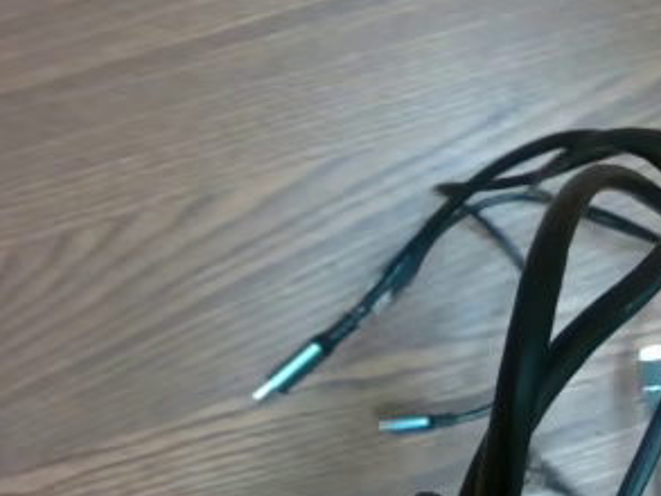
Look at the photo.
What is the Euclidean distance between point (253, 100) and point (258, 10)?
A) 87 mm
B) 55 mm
B) 55 mm
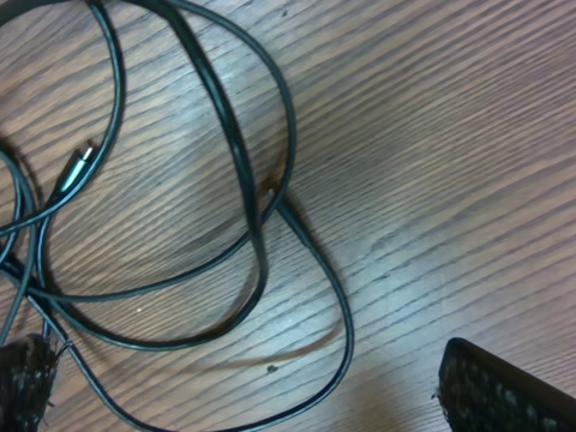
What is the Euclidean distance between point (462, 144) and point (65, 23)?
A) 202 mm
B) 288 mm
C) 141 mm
A) 202 mm
